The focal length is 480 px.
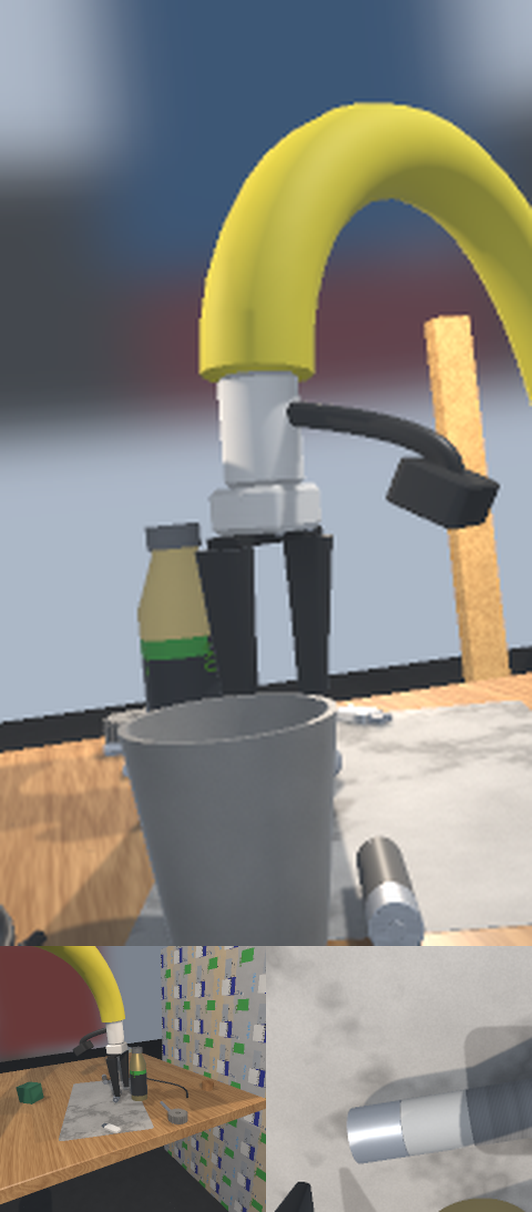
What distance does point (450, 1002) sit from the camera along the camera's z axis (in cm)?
14.3

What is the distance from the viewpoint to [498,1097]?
0.463ft

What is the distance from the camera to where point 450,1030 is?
14.7 cm

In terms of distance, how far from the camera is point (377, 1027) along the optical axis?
148 mm

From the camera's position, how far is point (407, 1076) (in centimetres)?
15.5
